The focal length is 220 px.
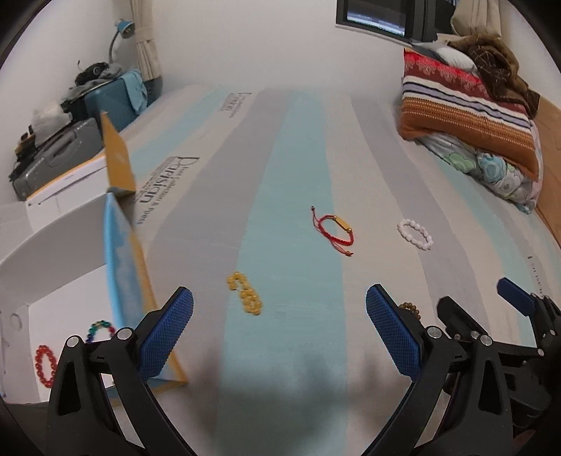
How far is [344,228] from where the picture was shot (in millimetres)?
350

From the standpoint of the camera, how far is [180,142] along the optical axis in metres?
0.584

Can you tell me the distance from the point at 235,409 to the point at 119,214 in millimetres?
275

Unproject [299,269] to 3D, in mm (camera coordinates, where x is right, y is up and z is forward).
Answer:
(28, -54, 296)

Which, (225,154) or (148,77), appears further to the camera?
(148,77)

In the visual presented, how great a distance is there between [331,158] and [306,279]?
369mm

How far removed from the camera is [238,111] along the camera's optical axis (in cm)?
75.2

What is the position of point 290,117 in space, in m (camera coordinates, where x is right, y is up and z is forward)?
(0.045, 0.417, 0.720)

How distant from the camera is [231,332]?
232mm

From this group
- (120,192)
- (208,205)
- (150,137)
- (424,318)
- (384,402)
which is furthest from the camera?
(150,137)

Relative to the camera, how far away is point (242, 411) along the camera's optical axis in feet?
0.558

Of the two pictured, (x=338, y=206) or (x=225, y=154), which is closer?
(x=338, y=206)

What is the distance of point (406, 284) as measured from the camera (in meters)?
0.278

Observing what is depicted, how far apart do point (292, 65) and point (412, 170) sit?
80.4 centimetres

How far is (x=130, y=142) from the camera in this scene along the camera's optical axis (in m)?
0.597

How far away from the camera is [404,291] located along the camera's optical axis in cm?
27.0

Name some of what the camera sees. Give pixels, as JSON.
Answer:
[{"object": "red bead bracelet", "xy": [44, 361]}, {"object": "red cord bracelet", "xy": [334, 229]}, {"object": "yellow bead bracelet", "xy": [245, 293]}, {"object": "open white box", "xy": [70, 245]}, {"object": "white bead bracelet", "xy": [414, 234]}]

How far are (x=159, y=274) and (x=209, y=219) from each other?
12.7 cm
